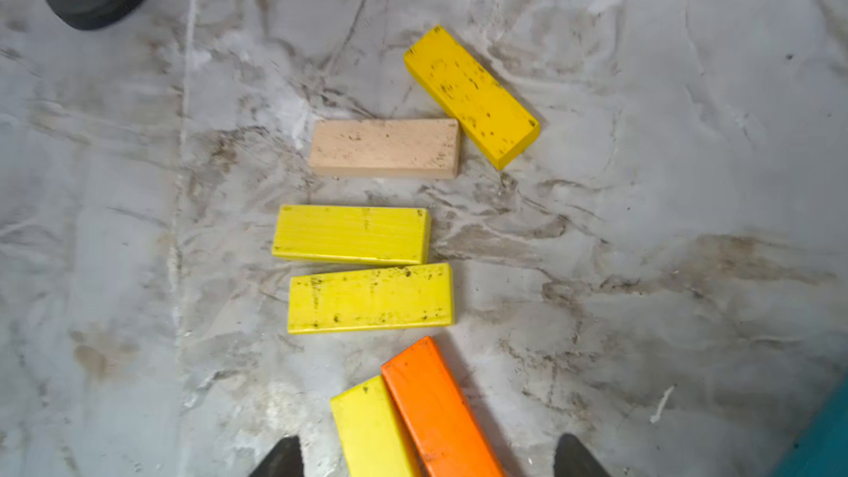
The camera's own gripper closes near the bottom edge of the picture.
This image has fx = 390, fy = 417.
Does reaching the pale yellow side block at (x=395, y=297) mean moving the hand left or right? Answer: The answer is left.
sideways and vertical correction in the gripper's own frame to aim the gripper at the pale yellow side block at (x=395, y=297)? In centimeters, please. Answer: The in-plane displacement from the gripper axis to the pale yellow side block at (x=395, y=297) amounts to 1.8 cm left and 3.0 cm down.
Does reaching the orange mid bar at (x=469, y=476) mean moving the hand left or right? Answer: The answer is right.
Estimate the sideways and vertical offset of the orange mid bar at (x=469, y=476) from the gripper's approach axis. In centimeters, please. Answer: Aligning the claw with the orange mid bar at (x=469, y=476) in gripper coordinates takes 1.8 cm right and 8.3 cm down.
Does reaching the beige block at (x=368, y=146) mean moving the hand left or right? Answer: The answer is left.
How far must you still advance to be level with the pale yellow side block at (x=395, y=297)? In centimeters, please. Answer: Roughly 10.6 cm ahead of the tips.
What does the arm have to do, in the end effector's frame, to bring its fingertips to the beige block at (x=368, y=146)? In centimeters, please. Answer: The hand-frame displacement from the fingertips to the beige block at (x=368, y=146) is 3.7 cm left, 2.9 cm up and 16.5 cm forward.
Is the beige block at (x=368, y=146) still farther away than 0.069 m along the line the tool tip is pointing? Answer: yes
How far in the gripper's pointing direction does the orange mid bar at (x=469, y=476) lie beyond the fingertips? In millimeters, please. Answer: The orange mid bar at (x=469, y=476) is 51 mm ahead.
